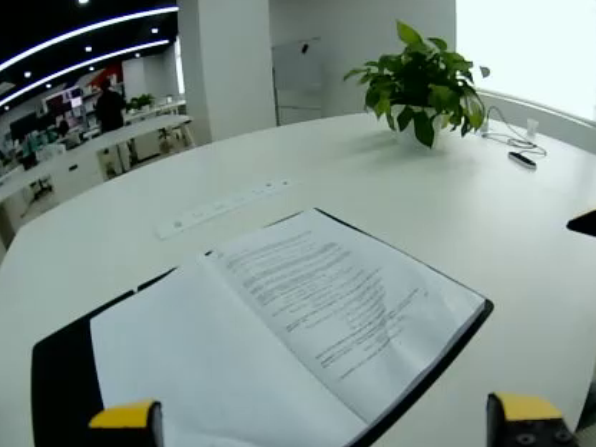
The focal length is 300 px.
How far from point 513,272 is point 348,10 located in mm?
3156

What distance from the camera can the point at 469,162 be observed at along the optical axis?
703 millimetres

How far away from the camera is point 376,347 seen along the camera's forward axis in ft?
0.766

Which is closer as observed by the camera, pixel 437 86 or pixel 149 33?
pixel 437 86

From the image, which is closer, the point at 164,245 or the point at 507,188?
the point at 164,245

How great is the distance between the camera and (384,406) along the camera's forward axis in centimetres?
18.4

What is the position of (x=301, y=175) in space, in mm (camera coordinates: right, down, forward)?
(7, -104, 647)

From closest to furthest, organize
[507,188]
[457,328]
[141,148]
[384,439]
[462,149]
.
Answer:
1. [384,439]
2. [457,328]
3. [507,188]
4. [462,149]
5. [141,148]

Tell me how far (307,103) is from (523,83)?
7.812ft

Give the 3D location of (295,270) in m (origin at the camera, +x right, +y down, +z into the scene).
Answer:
(-0.003, 0.053, 0.342)

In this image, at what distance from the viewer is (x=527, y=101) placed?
1.597 m

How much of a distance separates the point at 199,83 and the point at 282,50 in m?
1.263

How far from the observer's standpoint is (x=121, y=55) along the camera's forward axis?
5.107 m

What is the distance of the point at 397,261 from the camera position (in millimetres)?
333

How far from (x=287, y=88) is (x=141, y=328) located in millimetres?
3582

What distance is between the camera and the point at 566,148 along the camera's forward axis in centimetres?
105.5

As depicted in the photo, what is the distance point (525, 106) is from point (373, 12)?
1.627 metres

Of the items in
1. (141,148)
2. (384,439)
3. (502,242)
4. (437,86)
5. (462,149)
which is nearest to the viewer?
(384,439)

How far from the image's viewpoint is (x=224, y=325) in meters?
0.277

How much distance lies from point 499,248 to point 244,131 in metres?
2.793

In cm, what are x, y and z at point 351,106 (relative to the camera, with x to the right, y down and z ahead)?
(52.6, -121.8, 292.2)

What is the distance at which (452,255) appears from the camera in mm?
355
